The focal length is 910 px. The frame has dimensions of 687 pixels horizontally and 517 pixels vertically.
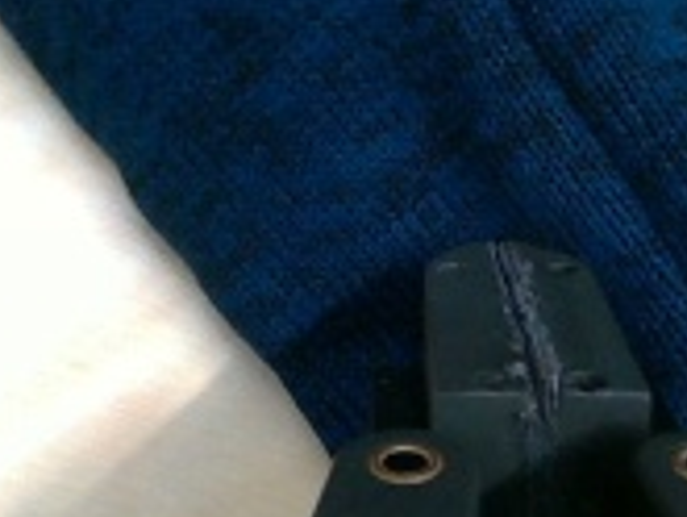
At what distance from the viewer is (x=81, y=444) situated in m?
0.109

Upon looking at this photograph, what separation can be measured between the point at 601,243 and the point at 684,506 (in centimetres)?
3.3

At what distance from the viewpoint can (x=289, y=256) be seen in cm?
9.2

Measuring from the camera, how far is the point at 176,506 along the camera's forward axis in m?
0.108

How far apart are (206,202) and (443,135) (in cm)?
2.6

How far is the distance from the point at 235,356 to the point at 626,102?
2.10 inches

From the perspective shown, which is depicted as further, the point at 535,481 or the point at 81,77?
the point at 81,77

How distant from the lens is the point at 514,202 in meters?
0.094

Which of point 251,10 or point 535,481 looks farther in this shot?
point 251,10

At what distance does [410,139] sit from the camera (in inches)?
3.73

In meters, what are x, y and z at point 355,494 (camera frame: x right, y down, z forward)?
(0.001, 0.018, 0.068)

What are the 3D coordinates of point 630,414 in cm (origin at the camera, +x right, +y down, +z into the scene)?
(2.4, 1.3, 7.3)

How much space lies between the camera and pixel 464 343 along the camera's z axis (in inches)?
3.15

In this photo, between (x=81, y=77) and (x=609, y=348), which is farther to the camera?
(x=81, y=77)

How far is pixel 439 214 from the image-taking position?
0.094 meters

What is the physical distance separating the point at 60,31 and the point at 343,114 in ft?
0.134

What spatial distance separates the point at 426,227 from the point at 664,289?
0.025 metres

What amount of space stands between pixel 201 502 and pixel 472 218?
0.154ft

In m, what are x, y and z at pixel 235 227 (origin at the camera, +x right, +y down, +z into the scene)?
(-0.011, -0.003, 0.094)

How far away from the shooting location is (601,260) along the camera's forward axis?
0.299 feet

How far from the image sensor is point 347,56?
96 mm
